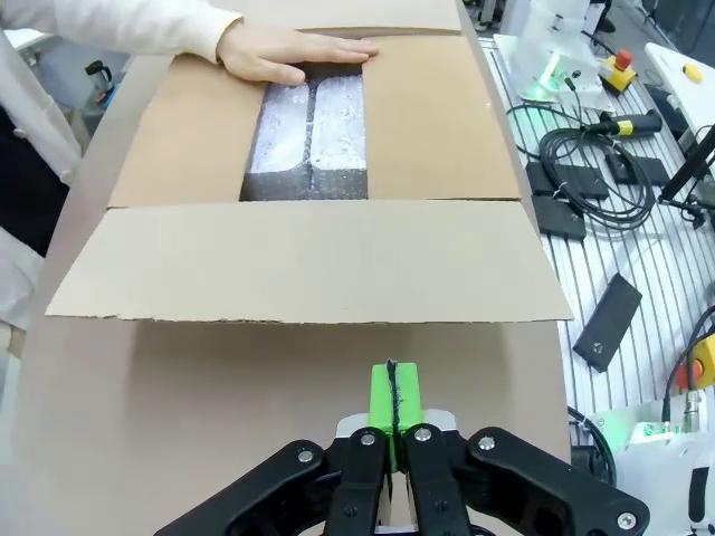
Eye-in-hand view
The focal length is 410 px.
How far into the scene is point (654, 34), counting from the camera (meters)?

Roughly 2.230 m from the viewpoint.

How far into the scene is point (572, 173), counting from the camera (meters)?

Roughly 0.615 m from the viewpoint.

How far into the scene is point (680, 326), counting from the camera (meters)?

Roughly 0.505 m from the viewpoint.

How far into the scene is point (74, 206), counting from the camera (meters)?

Roughly 0.445 m from the viewpoint.

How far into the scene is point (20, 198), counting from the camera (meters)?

Roughly 0.444 m from the viewpoint.

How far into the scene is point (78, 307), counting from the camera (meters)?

Roughly 0.219 m from the viewpoint.

